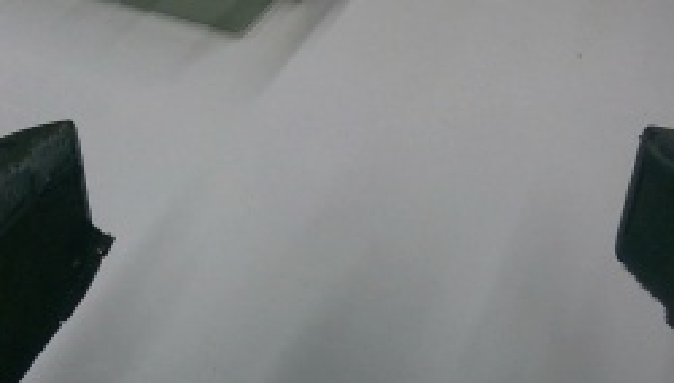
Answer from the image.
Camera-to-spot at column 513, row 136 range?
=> 16.0 cm.
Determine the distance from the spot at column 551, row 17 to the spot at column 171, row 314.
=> 14.6 cm.
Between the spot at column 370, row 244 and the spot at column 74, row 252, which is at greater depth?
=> The spot at column 370, row 244.
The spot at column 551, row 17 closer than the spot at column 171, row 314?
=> No.
